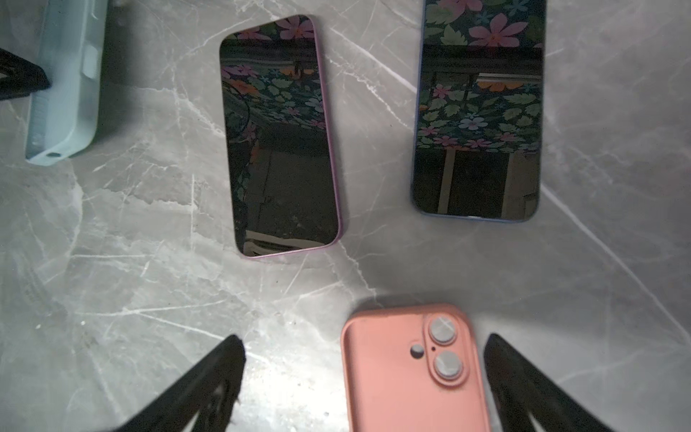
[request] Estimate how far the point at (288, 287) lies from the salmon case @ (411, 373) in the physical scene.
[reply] 3.4 inches
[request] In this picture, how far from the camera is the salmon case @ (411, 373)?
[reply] 5.4 inches
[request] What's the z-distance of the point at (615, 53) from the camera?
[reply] 5.7 inches
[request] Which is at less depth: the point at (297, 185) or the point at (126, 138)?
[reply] The point at (297, 185)
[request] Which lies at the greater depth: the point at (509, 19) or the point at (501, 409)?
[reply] The point at (509, 19)
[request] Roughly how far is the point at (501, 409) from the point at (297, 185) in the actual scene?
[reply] 5.5 inches
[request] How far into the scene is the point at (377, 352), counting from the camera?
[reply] 5.7 inches
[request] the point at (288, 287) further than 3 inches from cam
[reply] Yes
